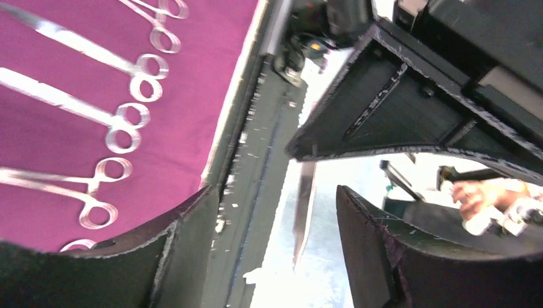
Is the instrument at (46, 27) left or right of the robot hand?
Left

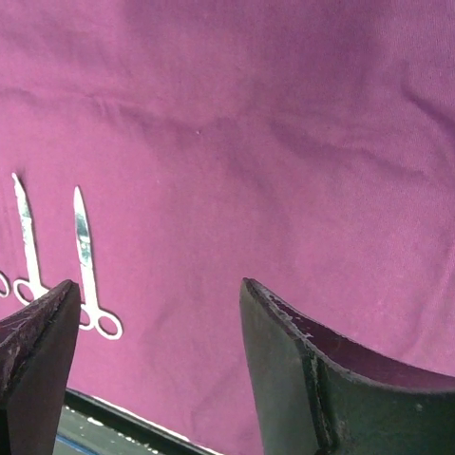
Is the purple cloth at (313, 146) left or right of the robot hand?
Right

